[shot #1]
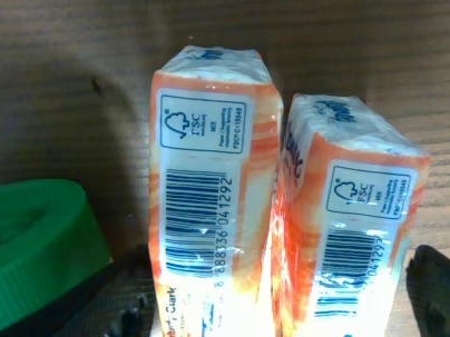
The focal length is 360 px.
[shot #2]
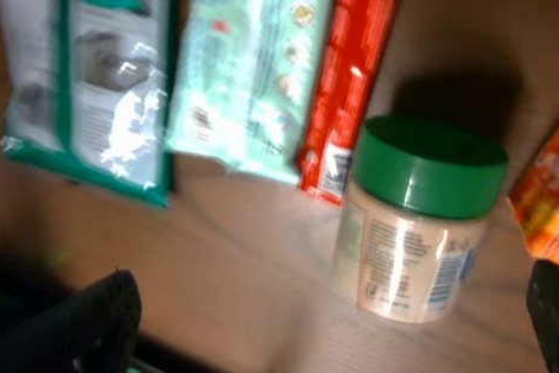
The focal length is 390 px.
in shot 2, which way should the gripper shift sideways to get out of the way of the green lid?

Left.

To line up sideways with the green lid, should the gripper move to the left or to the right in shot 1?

Left.

